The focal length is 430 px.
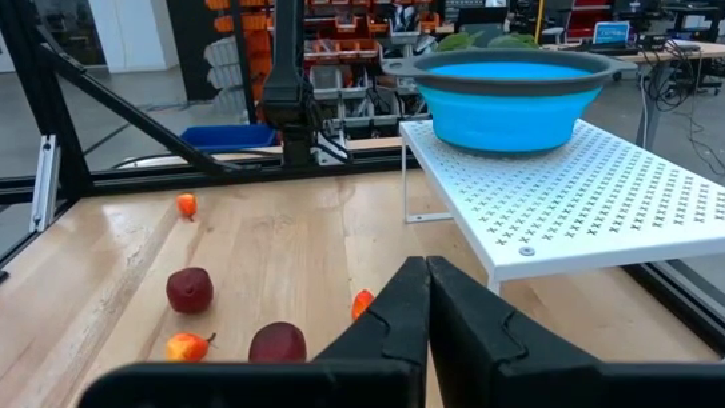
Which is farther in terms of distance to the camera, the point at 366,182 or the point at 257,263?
the point at 366,182

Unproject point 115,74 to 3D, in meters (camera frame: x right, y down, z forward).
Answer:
(-2.868, -1.515, 5.098)

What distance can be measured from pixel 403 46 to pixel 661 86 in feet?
5.858

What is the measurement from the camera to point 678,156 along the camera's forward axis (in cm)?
295.0

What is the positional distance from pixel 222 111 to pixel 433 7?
5.025 feet

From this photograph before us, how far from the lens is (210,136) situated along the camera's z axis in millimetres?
2522

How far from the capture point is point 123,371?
36mm

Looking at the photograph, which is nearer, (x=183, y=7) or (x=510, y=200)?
(x=510, y=200)

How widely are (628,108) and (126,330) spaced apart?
14.118ft

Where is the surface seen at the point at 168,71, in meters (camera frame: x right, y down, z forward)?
(-2.254, -1.551, 5.100)

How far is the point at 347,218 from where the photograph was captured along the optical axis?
0.616 m

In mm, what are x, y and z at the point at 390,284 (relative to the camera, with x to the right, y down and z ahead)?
(6, 16, 86)

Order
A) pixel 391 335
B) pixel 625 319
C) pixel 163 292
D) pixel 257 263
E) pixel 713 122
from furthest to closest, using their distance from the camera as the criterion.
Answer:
1. pixel 713 122
2. pixel 257 263
3. pixel 163 292
4. pixel 625 319
5. pixel 391 335

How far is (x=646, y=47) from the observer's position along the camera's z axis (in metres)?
2.454

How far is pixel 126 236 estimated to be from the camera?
60.4 cm

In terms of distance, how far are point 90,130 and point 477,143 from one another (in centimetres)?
417.3

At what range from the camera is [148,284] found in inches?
19.56

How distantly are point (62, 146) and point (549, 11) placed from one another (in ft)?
12.484

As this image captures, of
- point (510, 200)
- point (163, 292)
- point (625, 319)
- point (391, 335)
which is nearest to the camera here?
point (391, 335)

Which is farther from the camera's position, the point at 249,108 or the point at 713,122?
the point at 713,122

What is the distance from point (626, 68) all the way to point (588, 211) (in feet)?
0.557

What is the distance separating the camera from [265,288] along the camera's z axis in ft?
1.570

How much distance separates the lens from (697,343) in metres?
0.365
